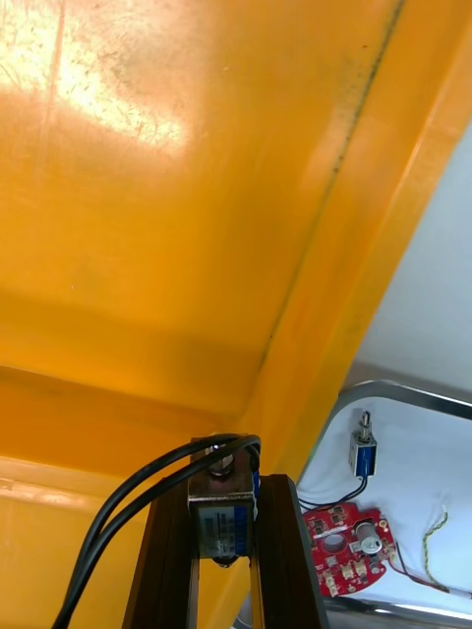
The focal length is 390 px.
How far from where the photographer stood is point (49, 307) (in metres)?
0.233

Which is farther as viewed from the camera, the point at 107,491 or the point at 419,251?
the point at 419,251

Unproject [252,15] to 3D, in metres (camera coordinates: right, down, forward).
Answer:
(0.012, -0.139, 0.183)

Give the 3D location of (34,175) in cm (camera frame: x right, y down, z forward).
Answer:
(-10.2, -6.9, 20.5)

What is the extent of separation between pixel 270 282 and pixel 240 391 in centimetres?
7.9

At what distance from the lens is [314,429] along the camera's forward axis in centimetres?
19.4

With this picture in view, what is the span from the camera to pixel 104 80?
0.190m

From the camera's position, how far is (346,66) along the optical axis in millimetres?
193

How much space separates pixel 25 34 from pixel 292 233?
0.165 metres

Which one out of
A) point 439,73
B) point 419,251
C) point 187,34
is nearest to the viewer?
point 439,73

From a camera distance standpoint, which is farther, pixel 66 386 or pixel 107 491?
pixel 66 386

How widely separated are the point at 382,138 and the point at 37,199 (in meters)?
0.178

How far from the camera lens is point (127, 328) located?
0.790 ft

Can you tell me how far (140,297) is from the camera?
0.766 feet

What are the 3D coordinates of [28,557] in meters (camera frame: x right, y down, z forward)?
(-0.161, 0.205, 0.310)

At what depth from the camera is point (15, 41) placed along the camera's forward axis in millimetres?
182

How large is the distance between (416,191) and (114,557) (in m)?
0.344

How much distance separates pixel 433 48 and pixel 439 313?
0.508 feet

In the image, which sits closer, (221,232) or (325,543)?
(221,232)

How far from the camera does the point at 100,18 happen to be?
0.181 meters

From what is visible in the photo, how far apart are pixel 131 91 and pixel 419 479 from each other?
13.09 inches

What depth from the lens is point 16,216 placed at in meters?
0.212

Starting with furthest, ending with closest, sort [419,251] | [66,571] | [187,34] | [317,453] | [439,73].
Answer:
[66,571] > [317,453] > [419,251] > [187,34] > [439,73]
